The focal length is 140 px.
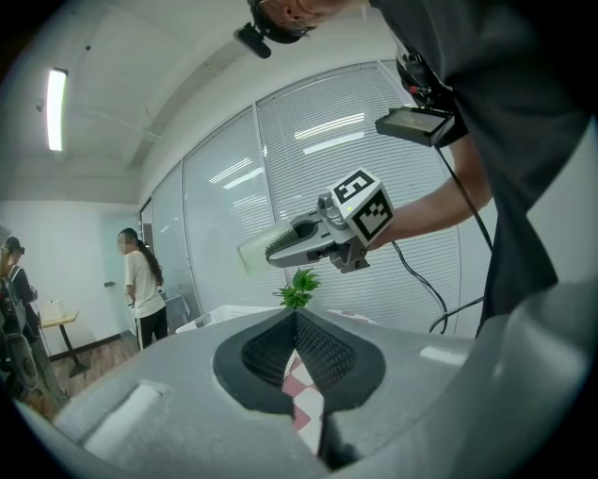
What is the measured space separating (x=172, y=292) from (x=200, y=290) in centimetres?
79.9

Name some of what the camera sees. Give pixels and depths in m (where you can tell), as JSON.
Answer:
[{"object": "cup", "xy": [252, 251], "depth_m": 0.223}, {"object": "person", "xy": [144, 288]}]

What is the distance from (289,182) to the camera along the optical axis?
0.898m

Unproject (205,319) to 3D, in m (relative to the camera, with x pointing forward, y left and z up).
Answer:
(0.491, 0.393, -0.338)

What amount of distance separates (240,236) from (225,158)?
0.716 m

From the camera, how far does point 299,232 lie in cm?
24.2

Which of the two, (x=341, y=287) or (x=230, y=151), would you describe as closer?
(x=341, y=287)

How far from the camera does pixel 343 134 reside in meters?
0.765

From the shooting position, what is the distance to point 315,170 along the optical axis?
2.752ft

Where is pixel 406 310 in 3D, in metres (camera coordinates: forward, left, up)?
(0.699, -0.658, -0.438)

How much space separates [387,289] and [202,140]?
209.6 centimetres

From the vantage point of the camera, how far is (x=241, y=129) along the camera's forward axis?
3.303 ft

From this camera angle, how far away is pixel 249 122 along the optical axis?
0.978 m

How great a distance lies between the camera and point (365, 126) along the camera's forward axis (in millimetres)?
715

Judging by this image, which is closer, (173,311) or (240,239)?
(240,239)

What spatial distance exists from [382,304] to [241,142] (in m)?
1.580

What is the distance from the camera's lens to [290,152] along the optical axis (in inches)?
34.76

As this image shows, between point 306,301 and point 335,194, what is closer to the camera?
point 335,194
